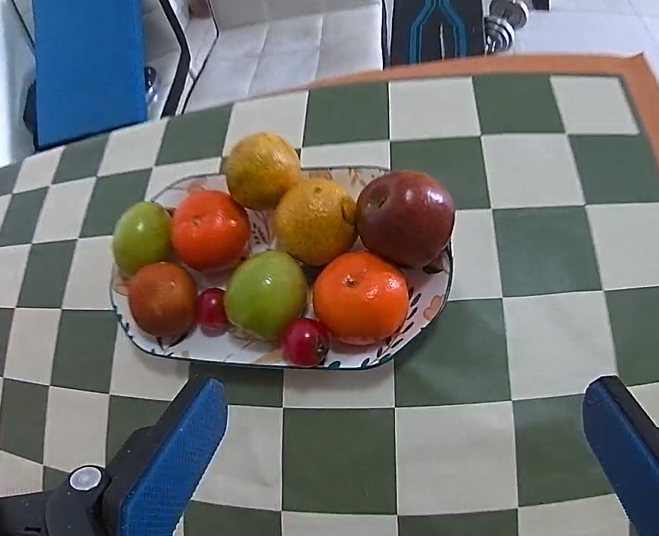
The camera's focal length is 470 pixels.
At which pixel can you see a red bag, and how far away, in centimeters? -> There isn't a red bag in this view.
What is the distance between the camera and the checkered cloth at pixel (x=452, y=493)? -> Around 27.8 cm.
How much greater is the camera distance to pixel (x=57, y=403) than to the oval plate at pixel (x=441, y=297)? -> 6.3 cm, approximately.
